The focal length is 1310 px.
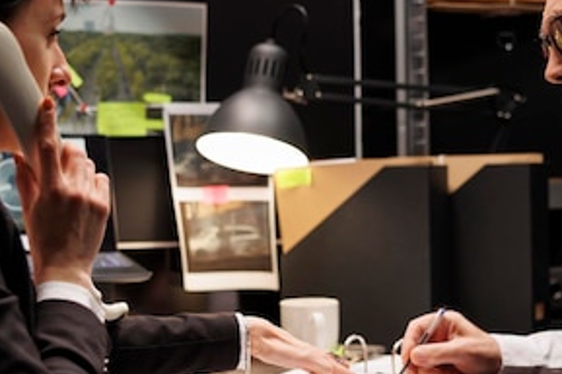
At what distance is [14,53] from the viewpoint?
3.49ft

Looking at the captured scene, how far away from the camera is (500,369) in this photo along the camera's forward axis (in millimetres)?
1697

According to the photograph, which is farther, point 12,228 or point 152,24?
point 152,24

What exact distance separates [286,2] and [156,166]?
0.47 meters

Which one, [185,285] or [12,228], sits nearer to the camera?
[12,228]

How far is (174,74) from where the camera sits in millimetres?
2471

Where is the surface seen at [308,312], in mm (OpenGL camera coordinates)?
(42, -192, -2010)

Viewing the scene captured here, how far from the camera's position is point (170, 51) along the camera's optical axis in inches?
97.5

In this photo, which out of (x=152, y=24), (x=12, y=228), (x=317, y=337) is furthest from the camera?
(x=152, y=24)

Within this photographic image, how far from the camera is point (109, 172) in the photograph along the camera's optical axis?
2337 millimetres

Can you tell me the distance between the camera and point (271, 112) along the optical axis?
205 cm

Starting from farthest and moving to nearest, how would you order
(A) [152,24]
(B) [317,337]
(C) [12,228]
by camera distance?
(A) [152,24]
(B) [317,337]
(C) [12,228]

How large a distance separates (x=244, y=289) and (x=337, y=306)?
0.89 feet

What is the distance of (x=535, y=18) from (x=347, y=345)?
105cm

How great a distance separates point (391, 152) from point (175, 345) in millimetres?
1129

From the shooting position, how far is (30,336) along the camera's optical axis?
3.32 feet

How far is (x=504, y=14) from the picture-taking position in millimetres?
2747

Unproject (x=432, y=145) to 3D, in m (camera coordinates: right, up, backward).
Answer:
(0.32, 0.09, -2.79)

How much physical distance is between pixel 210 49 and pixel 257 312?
52cm

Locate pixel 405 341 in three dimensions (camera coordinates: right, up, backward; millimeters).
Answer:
(165, -205, -1733)

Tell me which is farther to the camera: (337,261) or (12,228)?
(337,261)

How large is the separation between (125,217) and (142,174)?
0.08m

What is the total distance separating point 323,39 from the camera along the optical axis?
262cm
